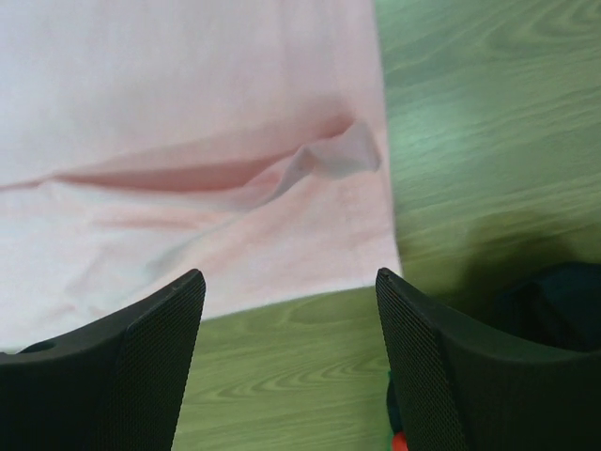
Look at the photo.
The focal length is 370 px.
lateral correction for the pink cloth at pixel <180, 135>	left
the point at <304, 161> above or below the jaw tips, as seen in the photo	above
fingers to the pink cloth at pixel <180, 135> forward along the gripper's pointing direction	8.5 cm
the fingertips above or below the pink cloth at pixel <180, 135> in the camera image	below
